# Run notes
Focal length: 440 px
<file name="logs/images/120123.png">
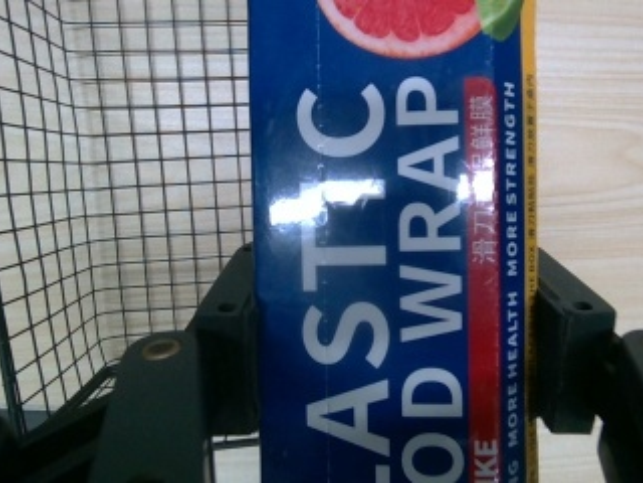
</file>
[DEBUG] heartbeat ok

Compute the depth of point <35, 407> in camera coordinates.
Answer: around 24.6 centimeters
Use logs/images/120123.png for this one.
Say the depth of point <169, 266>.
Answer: around 23.4 centimeters
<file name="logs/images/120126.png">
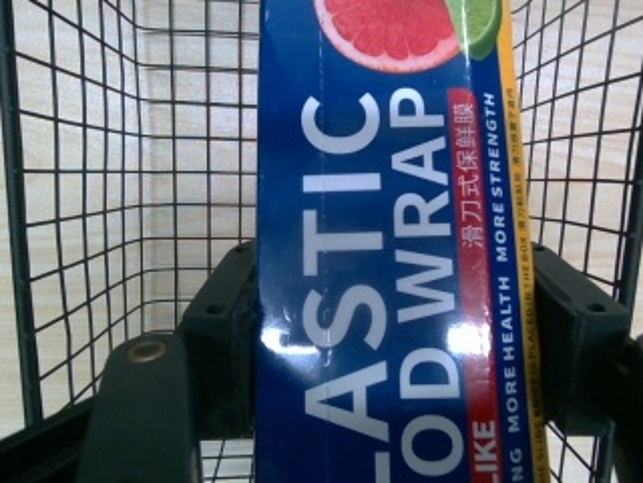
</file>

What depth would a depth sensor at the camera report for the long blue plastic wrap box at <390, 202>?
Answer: around 6.5 centimeters
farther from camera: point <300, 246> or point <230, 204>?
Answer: point <230, 204>
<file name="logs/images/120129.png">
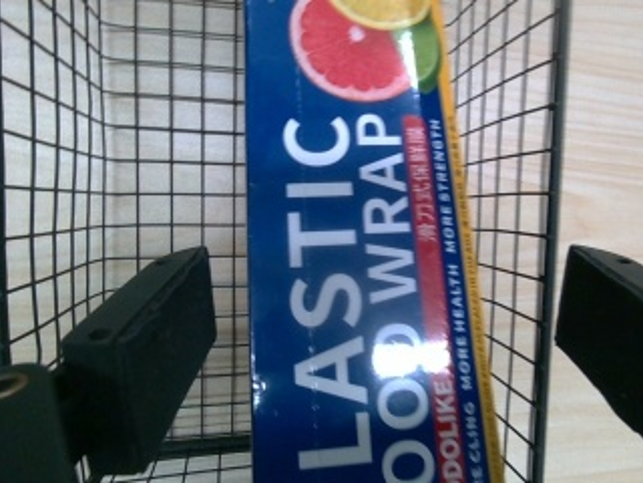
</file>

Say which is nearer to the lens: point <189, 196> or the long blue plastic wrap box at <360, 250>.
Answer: the long blue plastic wrap box at <360, 250>
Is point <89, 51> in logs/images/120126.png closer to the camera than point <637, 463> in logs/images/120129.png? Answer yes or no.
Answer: yes
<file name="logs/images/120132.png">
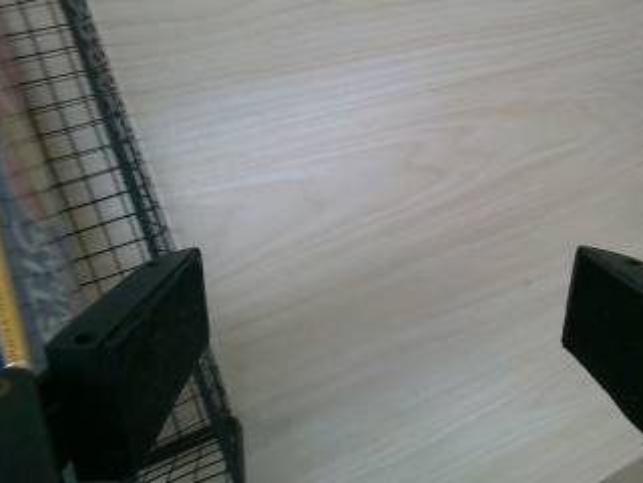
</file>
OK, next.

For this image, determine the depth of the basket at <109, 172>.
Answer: around 23.5 centimeters
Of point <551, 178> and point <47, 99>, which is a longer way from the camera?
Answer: point <551, 178>
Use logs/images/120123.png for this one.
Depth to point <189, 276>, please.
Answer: around 23.6 centimeters
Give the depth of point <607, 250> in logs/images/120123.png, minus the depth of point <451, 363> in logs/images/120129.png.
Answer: 16.1 centimeters
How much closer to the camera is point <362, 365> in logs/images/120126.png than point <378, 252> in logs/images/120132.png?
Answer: 20.1 centimeters
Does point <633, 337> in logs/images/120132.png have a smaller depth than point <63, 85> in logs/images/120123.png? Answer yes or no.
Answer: yes
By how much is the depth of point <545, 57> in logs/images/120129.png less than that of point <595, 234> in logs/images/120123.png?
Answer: 3.7 centimeters
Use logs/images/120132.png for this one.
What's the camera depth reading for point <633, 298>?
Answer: around 7.3 centimeters
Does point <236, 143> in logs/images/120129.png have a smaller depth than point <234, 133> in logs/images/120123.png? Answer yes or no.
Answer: yes
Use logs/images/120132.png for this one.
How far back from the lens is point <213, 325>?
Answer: around 24.3 centimeters
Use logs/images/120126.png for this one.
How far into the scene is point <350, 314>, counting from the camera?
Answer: around 6.4 centimeters
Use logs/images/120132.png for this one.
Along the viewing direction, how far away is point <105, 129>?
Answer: around 22.6 centimeters
